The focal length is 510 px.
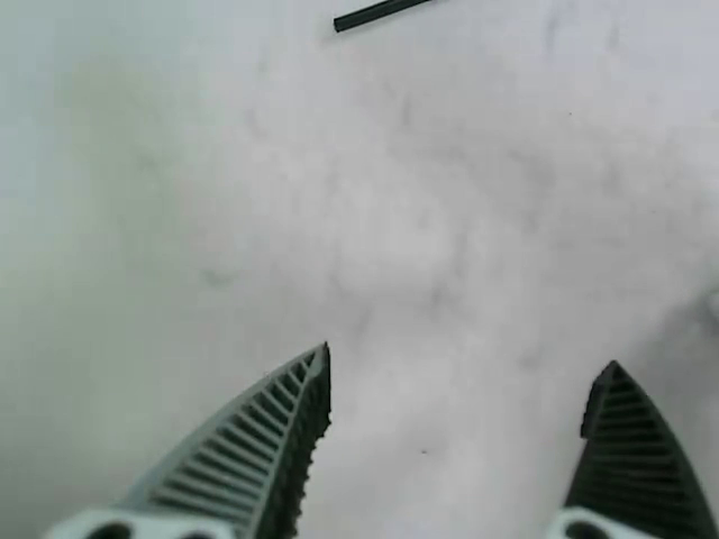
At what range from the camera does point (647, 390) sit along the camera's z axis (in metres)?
0.157

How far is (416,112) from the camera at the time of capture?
172mm

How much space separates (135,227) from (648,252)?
0.171 metres

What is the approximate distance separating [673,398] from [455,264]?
77 mm

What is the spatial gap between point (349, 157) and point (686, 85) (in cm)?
11.2

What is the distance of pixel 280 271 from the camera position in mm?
171

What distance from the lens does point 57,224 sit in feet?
0.592

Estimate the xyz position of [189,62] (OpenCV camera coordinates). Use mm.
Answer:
(-61, -74, 182)

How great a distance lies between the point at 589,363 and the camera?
15.9 cm

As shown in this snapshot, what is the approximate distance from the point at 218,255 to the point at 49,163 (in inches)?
2.83

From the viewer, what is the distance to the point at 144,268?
0.577 ft

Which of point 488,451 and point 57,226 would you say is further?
point 57,226

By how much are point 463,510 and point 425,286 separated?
0.230 ft

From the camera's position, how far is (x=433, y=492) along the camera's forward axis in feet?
0.522

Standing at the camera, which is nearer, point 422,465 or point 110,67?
point 422,465

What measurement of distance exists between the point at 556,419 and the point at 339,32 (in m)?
0.147

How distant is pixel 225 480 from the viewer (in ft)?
0.281

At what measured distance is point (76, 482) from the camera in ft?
0.559

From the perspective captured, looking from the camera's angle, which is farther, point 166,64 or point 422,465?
point 166,64

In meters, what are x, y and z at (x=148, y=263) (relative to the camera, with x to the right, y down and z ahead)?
(-0.073, -0.002, 0.176)

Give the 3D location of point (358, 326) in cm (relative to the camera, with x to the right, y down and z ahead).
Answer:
(0.0, 1.8, 16.7)
